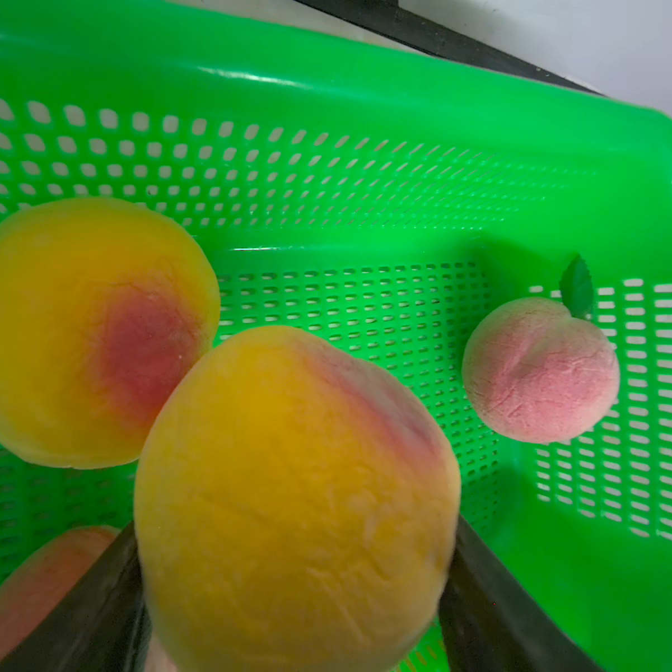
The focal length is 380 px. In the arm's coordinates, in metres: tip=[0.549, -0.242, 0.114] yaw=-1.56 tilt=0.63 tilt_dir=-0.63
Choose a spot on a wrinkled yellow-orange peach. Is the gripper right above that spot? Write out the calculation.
Wrinkled yellow-orange peach: pixel (299, 481)
Going straight down, the gripper lands at: (290, 536)
Error right in the picture ≈ -0.010 m, after correcting for the viewing angle (in raw pixels, the point is right of the landing spot)
Error up in the picture ≈ 0.023 m
Picture right, in the arm's axes = (cos(yaw), sin(yaw)) = (cos(-1.56), sin(-1.56)) = (0.011, -1.000)
Picture up, in the arm's axes = (-sin(yaw), cos(yaw)) = (1.000, 0.011)
Move = error right × picture right + error up × picture up = -0.010 × (0.011, -1.000) + 0.023 × (1.000, 0.011) = (0.023, 0.010) m
New position = tip + move = (0.549, -0.242) + (0.023, 0.010) = (0.572, -0.232) m
Length of the move = √(0.023² + 0.010²) = 0.025 m
Lined up (within 0.02 m)? 0.025 ≥ 0.02, so no
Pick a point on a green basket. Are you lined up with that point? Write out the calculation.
Green basket: pixel (388, 190)
Going straight down, the gripper lands at: (290, 536)
Error right in the picture ≈ 0.055 m
Error up in the picture ≈ 0.100 m
Picture right, in the arm's axes = (cos(yaw), sin(yaw)) = (cos(-1.56), sin(-1.56)) = (0.011, -1.000)
Picture up, in the arm's axes = (-sin(yaw), cos(yaw)) = (1.000, 0.011)
Move = error right × picture right + error up × picture up = 0.055 × (0.011, -1.000) + 0.100 × (1.000, 0.011) = (0.101, -0.054) m
New position = tip + move = (0.549, -0.242) + (0.101, -0.054) = (0.650, -0.296) m
Length of the move = √(0.101² + (-0.054)²) = 0.115 m
Lined up (within 0.02 m)? 0.115 ≥ 0.02, so no
